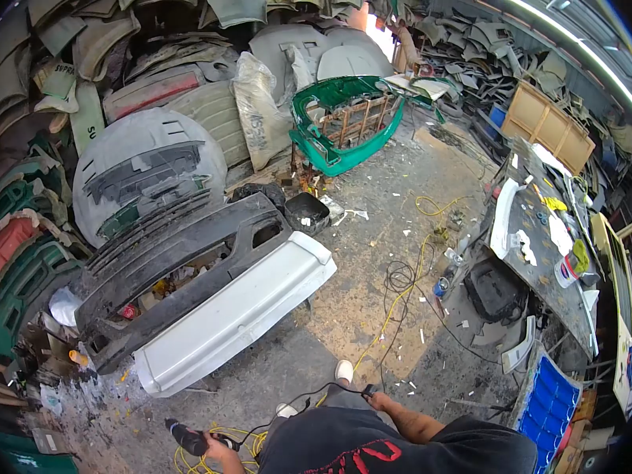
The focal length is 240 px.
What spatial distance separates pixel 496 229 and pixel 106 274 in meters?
2.264

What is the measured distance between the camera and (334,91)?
6.665ft

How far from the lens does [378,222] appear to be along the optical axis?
6.993 feet

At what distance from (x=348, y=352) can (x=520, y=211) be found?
4.831ft

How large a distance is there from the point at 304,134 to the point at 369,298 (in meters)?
1.279

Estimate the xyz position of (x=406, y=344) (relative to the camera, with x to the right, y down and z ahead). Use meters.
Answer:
(0.629, 0.740, 1.472)

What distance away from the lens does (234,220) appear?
4.646ft

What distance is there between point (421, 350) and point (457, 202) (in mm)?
1738

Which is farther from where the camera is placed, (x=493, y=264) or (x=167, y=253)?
(x=493, y=264)

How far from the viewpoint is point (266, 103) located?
6.881 feet

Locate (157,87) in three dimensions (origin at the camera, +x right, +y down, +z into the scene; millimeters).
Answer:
(-1408, -1345, 1514)

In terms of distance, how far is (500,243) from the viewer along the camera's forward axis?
97.1cm

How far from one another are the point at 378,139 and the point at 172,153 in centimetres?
224.6

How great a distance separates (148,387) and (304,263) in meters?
0.854

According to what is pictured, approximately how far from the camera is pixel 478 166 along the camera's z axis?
2.957 meters

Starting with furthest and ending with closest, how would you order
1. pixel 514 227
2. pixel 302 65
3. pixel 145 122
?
pixel 302 65, pixel 145 122, pixel 514 227

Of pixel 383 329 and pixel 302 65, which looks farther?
pixel 302 65

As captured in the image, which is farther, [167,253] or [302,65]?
[302,65]

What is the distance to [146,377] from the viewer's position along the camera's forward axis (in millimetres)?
651

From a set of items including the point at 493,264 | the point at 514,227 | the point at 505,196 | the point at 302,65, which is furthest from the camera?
the point at 302,65

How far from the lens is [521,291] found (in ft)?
5.335

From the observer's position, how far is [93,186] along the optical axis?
1.323 metres

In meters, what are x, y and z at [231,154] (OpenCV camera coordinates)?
(-0.828, -0.819, 2.196)
